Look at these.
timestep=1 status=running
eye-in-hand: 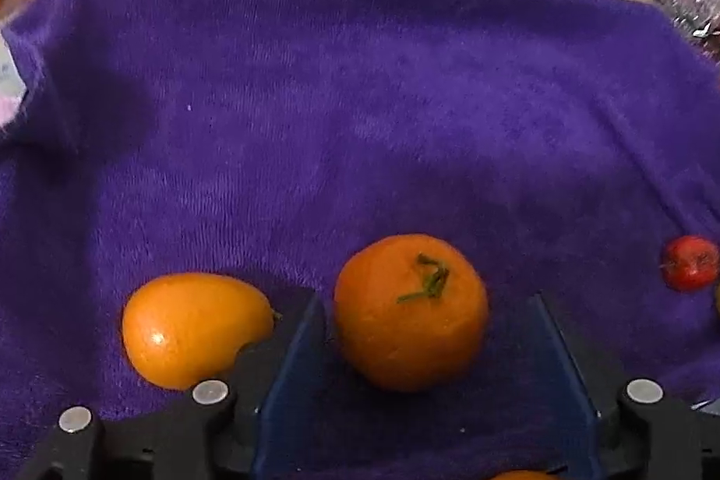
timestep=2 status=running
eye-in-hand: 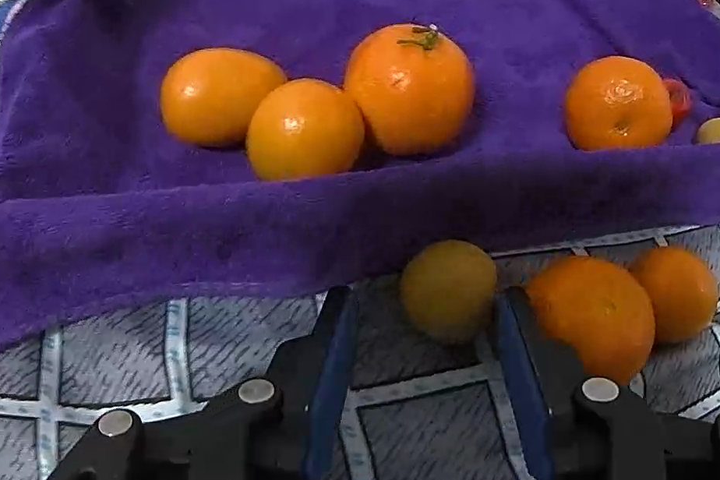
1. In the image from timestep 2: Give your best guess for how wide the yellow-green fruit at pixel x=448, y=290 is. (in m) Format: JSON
{"value_m": 0.024}
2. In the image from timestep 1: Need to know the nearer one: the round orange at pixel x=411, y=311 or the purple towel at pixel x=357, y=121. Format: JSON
{"value": "round orange"}
